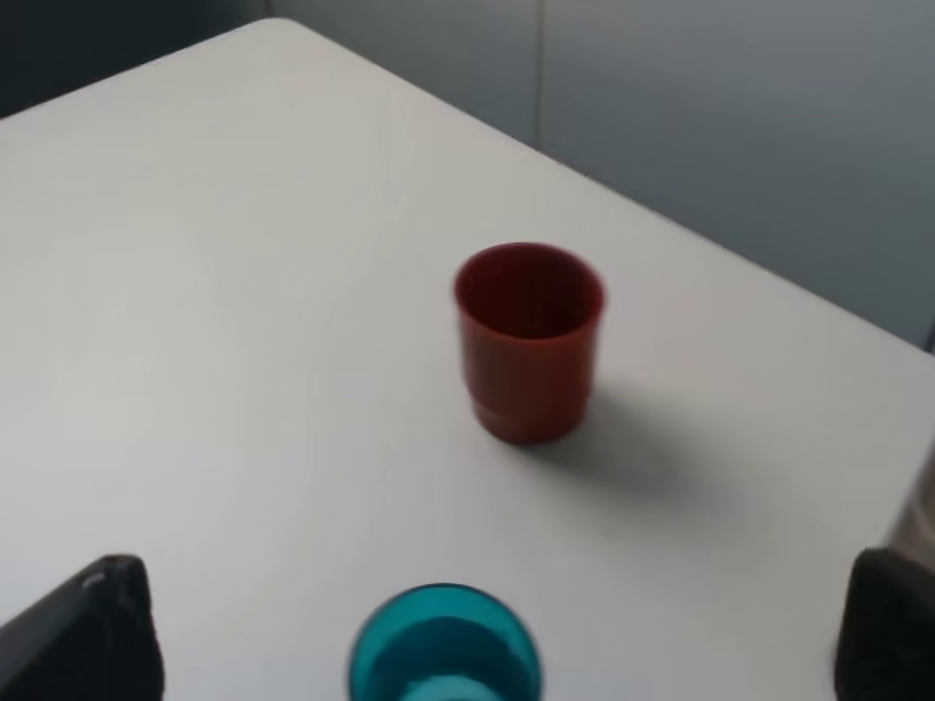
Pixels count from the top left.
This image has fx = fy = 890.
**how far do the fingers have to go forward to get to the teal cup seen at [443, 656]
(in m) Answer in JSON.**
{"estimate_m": 0.189}

